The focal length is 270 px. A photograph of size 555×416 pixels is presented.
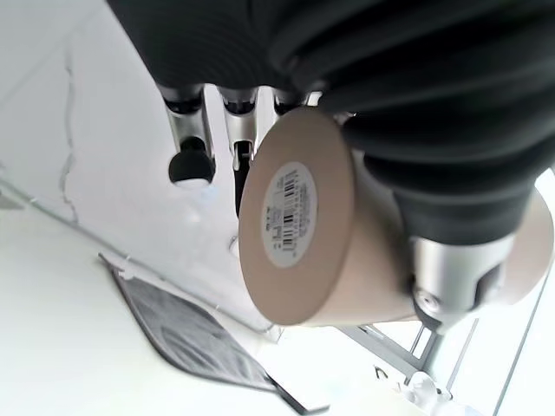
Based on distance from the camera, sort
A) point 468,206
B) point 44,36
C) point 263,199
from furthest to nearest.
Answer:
point 44,36 → point 263,199 → point 468,206

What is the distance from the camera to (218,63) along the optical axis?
7.7 centimetres

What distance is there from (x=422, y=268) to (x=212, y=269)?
66.9cm

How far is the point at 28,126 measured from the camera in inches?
21.13

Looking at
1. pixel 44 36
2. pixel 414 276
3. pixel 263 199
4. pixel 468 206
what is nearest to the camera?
pixel 468 206

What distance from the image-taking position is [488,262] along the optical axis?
73 millimetres

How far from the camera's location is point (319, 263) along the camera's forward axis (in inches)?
3.29

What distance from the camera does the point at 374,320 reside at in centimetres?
9.6

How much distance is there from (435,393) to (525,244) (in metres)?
0.714

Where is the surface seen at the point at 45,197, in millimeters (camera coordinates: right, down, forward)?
(-480, -54, 552)

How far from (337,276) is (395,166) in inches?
1.32

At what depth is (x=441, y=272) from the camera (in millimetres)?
79

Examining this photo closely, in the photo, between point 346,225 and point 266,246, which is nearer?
point 346,225

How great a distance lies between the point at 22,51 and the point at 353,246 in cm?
78.4

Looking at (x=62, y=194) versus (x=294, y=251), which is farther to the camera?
(x=62, y=194)

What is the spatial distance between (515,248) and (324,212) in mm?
83

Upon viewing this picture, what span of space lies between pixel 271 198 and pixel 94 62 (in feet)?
2.314

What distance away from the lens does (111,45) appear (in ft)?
1.950

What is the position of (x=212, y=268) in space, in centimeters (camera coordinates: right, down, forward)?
(-18.0, 11.6, 70.5)

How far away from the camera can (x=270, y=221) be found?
0.354 ft

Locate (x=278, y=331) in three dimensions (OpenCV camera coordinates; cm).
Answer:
(-0.8, 31.9, 79.9)

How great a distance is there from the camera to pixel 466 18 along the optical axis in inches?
1.64

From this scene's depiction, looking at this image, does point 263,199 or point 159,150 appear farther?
point 159,150
